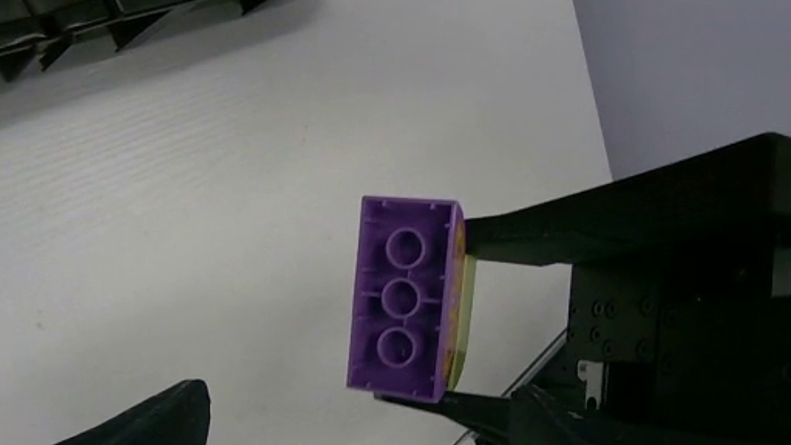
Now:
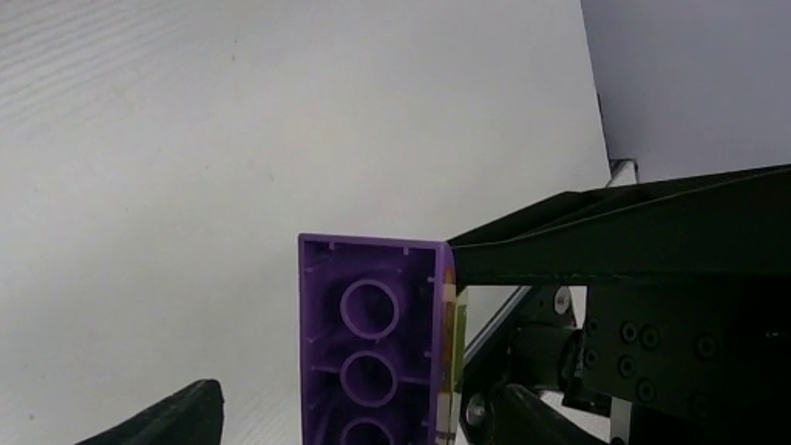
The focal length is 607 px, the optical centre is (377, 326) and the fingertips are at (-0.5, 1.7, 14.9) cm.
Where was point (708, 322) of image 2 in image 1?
[649, 289]
